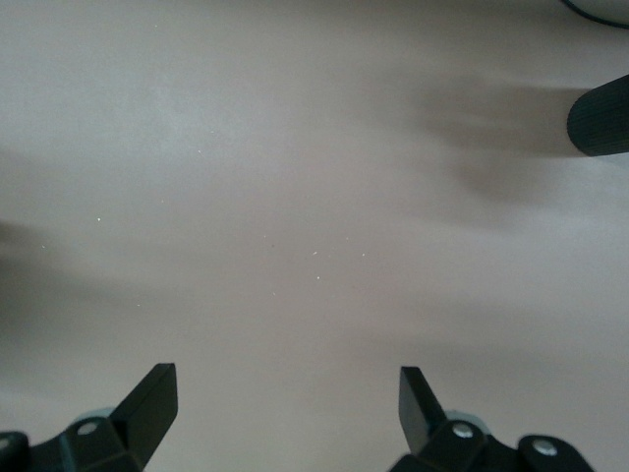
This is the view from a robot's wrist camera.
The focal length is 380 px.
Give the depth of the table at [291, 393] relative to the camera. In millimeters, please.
~608 millimeters
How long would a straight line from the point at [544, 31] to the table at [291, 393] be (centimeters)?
~65.8 centimeters
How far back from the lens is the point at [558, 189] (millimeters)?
~558 millimeters
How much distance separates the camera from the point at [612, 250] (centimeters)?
~56.5 centimeters
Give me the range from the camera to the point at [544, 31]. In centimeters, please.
~53.5 centimeters
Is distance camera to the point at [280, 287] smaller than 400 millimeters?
No
